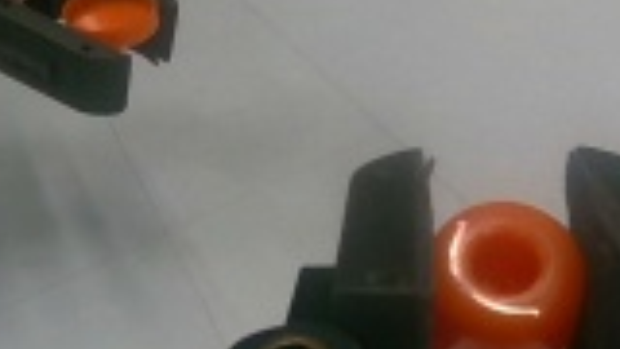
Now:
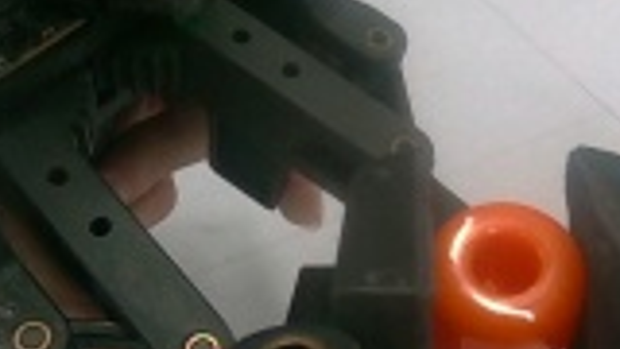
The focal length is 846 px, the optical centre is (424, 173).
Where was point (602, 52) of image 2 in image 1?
[385, 82]
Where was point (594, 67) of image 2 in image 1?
[377, 96]
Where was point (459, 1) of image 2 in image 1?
[266, 46]
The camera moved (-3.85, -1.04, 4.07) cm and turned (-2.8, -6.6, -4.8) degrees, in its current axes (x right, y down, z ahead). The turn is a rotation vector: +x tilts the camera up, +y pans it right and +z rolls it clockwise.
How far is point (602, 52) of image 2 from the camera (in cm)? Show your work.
Match in image 1: (385, 82)
Lens distortion: small
Without the rotation = (385, 82) rotated by (2.8, 6.6, 4.8) degrees = (492, 41)
Shift in x = 492 − 602 = -110 px
Pixels from centre = 492 − 424 = 68 px
Depth = (focal length × move right − pixels from centre × move ahead) ÷ shift = (846 × (-3.85) − 68 × 4.07) ÷ (-110) = (-3257.1 − 276.76) ÷ (-110) = -3533.86 ÷ (-110) = 32.1 cm
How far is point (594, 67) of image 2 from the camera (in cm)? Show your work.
Match in image 1: (377, 96)
Lens distortion: small
Without the rotation = (377, 96) rotated by (2.8, 6.6, 4.8) degrees = (483, 54)
Shift in x = 483 − 594 = -111 px
Pixels from centre = 483 − 424 = 59 px
Depth = (focal length × move right − pixels from centre × move ahead) ÷ shift = (846 × (-3.85) − 59 × 4.07) ÷ (-111) = (-3257.1 − 240.13) ÷ (-111) = -3497.23 ÷ (-111) = 31.5 cm
